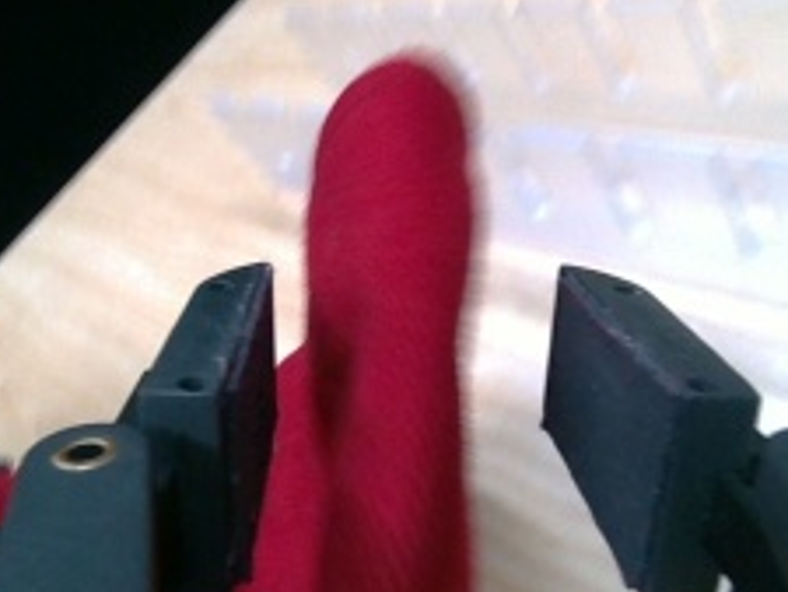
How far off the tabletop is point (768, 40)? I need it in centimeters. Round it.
5cm
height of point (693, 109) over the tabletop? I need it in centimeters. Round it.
2cm
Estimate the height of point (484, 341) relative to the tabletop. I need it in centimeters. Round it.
0cm
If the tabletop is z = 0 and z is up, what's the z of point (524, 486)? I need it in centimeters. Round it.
0cm
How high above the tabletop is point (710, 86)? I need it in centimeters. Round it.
3cm
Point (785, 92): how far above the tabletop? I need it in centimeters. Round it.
3cm
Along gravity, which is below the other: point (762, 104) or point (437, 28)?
point (762, 104)
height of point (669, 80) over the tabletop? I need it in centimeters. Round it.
3cm
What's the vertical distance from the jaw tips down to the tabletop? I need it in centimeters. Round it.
14cm
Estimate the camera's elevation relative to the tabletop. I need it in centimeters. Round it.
22cm
